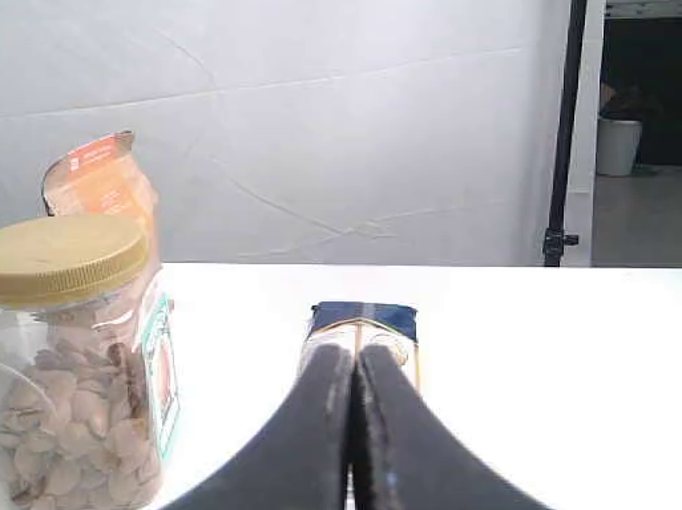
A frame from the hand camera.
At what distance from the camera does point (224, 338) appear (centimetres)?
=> The estimated depth of point (224, 338) from the camera is 59.3 centimetres.
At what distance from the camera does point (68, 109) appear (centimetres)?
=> The estimated depth of point (68, 109) from the camera is 92.0 centimetres.
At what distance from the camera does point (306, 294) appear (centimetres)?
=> The estimated depth of point (306, 294) from the camera is 67.1 centimetres.
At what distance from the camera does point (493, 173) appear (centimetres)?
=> The estimated depth of point (493, 173) from the camera is 94.8 centimetres.
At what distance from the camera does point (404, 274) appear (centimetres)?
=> The estimated depth of point (404, 274) from the camera is 70.8 centimetres.
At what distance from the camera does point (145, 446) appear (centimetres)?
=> The estimated depth of point (145, 446) from the camera is 39.5 centimetres.
